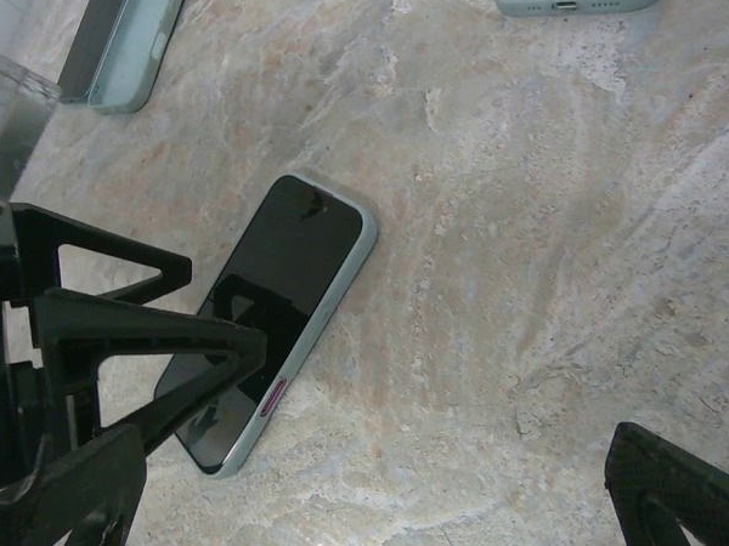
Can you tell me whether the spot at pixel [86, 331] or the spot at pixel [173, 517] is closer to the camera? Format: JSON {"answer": "spot at pixel [86, 331]"}
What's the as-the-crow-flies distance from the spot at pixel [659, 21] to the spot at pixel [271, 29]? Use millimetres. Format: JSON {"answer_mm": 227}
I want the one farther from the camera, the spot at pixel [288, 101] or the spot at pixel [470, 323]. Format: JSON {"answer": "spot at pixel [288, 101]"}
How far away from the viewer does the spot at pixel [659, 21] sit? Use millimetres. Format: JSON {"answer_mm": 187}
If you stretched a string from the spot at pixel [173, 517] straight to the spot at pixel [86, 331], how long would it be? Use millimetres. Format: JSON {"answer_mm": 157}
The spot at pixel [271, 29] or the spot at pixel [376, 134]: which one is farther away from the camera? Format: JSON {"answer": "spot at pixel [271, 29]"}
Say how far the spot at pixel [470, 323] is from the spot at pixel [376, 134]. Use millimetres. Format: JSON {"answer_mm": 112}
